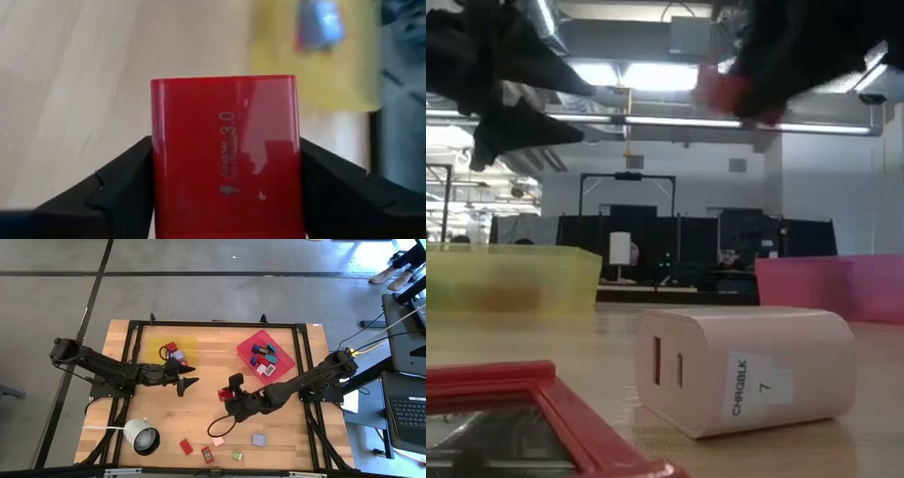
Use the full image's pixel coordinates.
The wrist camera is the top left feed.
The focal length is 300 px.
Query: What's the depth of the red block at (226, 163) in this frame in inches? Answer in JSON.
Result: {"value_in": 3.5}
